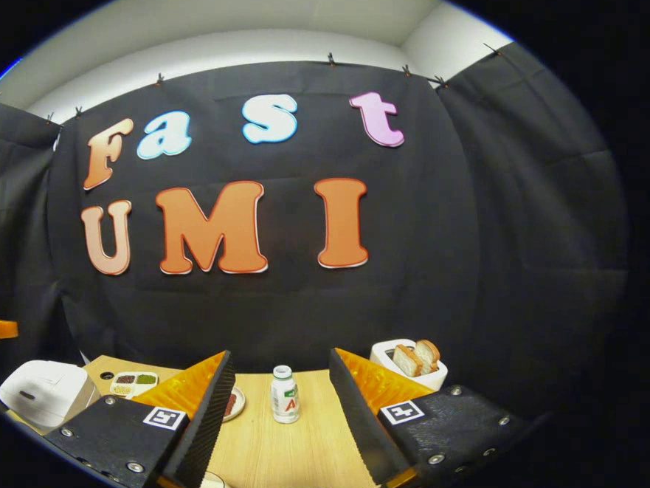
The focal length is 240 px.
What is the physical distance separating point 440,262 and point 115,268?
121.0cm

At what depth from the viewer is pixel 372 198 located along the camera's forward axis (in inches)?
30.39

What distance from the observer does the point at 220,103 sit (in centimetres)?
67.1

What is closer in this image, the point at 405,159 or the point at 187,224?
the point at 187,224

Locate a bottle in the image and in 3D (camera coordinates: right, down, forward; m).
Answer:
(285,395), at (-0.059, 0.334, 0.370)

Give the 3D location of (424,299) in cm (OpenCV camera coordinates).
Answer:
(38.1, 22.5, 81.1)

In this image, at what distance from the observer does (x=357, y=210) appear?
2.481ft

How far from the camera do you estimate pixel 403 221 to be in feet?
2.610

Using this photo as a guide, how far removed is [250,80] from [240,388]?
4.037ft

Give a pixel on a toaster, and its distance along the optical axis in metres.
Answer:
(434, 379), 0.349 metres

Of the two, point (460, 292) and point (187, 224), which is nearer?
point (187, 224)

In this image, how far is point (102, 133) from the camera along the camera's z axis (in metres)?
0.574

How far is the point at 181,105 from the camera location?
25.16 inches

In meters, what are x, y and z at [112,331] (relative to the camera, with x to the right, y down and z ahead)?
(-0.855, 0.425, 0.618)

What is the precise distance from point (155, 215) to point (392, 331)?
0.949 meters

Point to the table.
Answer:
(274, 450)

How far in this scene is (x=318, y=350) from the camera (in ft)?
2.394

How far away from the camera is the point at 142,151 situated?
2.011 feet

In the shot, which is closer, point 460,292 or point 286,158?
point 286,158

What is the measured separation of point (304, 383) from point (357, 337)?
0.853 ft
